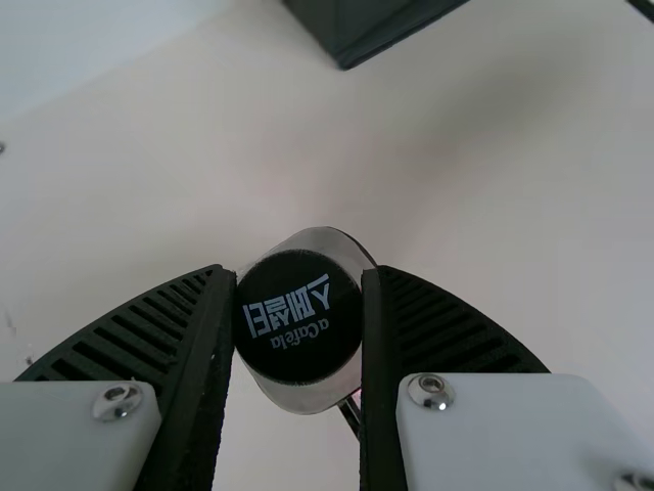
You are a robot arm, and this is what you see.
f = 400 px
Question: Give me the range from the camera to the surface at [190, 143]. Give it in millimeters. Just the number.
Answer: 366

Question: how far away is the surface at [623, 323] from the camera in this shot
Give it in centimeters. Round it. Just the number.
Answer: 30

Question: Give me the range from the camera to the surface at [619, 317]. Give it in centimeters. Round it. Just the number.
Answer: 30

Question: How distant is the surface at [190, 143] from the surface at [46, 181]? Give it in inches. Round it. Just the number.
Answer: 5

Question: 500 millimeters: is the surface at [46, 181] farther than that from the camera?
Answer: Nope.

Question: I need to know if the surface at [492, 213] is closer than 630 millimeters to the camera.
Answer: Yep.

